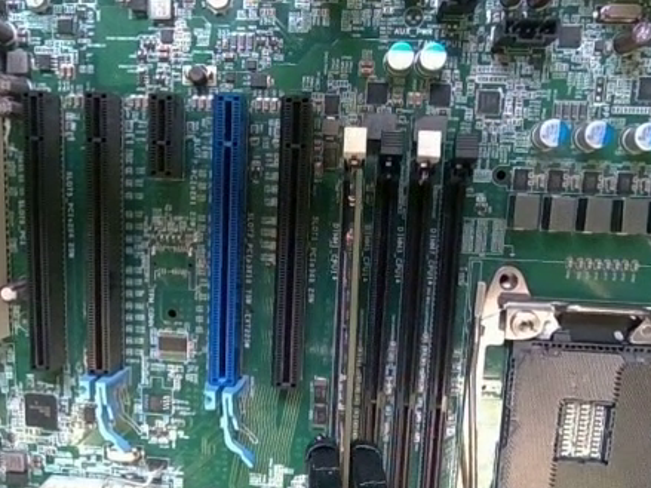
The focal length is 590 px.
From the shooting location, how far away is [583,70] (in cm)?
18.1

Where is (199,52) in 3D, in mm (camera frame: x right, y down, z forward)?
(-40, -60, 184)

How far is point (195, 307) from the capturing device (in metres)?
0.191

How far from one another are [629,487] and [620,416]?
24 mm

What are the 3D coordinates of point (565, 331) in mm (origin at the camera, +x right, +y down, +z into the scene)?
(75, 28, 185)

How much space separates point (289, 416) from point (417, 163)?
0.300 ft

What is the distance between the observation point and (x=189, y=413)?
19.3 cm

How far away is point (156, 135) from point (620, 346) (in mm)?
157

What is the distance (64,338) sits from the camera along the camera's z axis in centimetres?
19.1

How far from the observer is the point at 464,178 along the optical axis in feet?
0.560

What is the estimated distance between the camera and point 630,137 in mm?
176

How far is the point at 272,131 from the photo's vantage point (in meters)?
0.185

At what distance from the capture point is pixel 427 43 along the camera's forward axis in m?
0.181

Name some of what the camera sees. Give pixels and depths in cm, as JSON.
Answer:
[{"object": "open processor socket", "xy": [580, 427], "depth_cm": 18.8}, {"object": "ram", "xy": [349, 294], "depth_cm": 18.6}]

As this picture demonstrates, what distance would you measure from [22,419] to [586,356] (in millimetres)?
191
